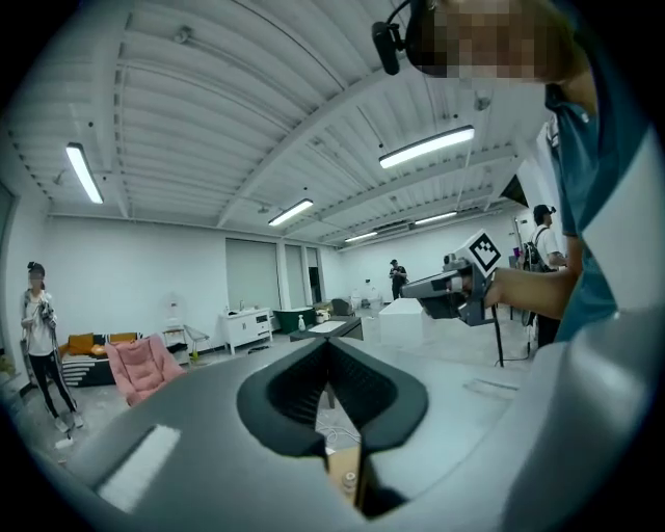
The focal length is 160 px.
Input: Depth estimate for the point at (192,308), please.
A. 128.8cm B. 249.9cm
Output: B
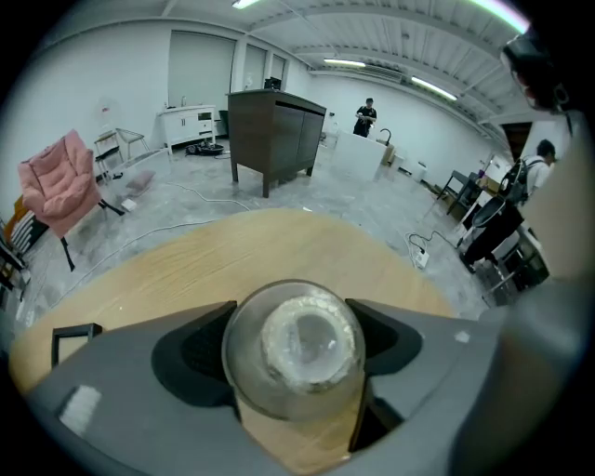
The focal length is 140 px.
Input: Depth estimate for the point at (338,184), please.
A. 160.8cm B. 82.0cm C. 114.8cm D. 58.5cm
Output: A
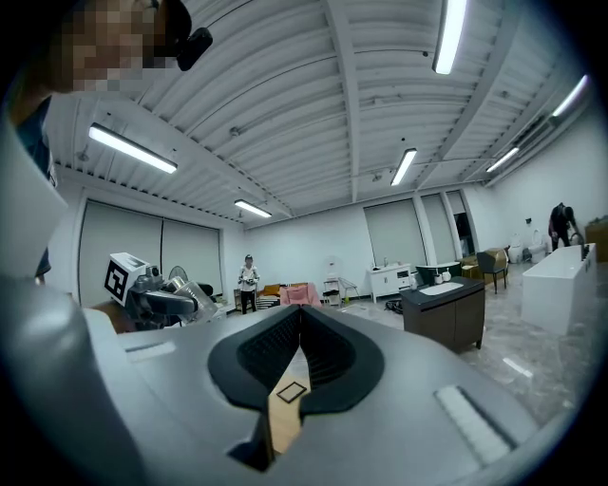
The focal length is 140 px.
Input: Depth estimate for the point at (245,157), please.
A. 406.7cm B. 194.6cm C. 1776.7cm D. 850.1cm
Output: B
